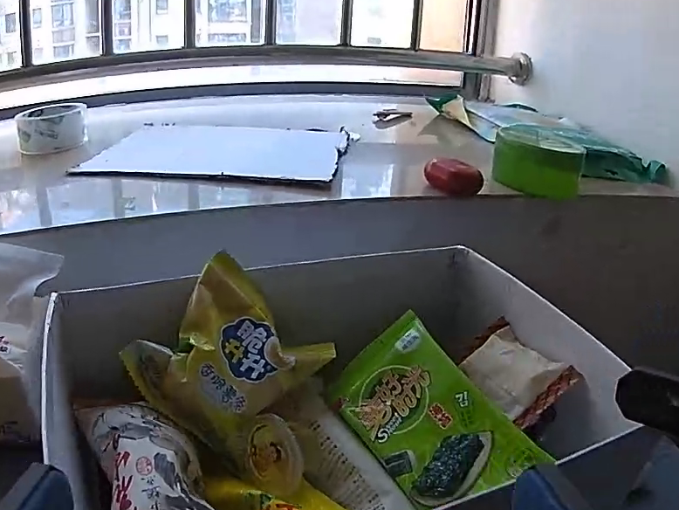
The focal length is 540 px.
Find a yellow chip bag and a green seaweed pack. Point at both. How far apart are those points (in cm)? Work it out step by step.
Yellow chip bag: pixel (233, 359), depth ≈ 30.3 cm
Green seaweed pack: pixel (429, 411), depth ≈ 29.5 cm
Difference across the image ≈ 11.5 cm
Depth difference = 30.3 - 29.5 = 0.8 cm
Total distance = sqrt(difference across the image^2 + depth difference^2) = sqrt(11.5^2 + 0.8^2) = 11.5 cm
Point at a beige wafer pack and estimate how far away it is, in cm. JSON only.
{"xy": [521, 368], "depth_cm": 30.9}
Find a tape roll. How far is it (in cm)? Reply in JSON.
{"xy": [51, 127], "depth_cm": 58.8}
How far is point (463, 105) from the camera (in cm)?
76.4
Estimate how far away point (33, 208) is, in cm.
43.6
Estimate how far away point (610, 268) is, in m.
0.597
